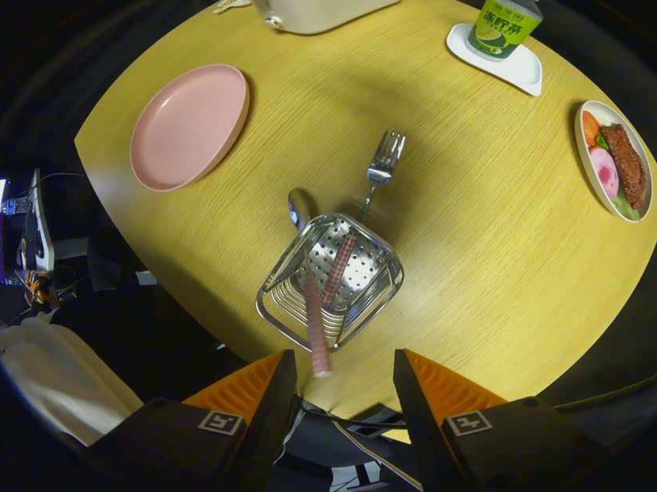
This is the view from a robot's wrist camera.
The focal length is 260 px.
1. What's the distance to the pink plate located at [189, 126] from the camera position? Answer in cm.
27.7 centimeters
2. How far apart, point to point, are the wooden table located at [470, 221] and the pink plate located at [189, 126]? Answer in cm.
36.8 centimeters
3. Let me know the depth of the surface at [548, 300]. Answer in cm.
21.4 centimeters
4. For this image, is the surface at [328, 197] less than 20 centimeters away from the camera? (Y/N)
N
5. please estimate depth for the wooden table located at [470, 221]
Answer in cm.
22.9 centimeters
6. In this image, which is closer: the surface at [268, 365] or the surface at [495, 94]?
the surface at [268, 365]
